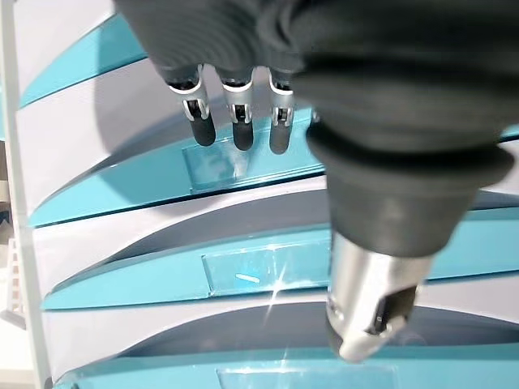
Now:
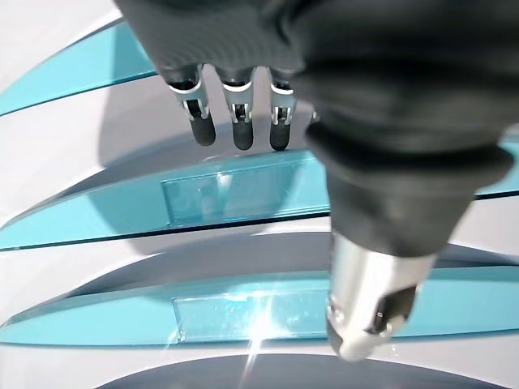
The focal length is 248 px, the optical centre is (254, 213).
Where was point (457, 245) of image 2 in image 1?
hidden
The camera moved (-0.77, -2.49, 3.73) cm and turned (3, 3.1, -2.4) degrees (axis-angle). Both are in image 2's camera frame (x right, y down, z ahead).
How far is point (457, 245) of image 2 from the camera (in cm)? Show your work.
Match in image 1: hidden, so can't triangulate
Depth by eye ≈ 13.9 cm
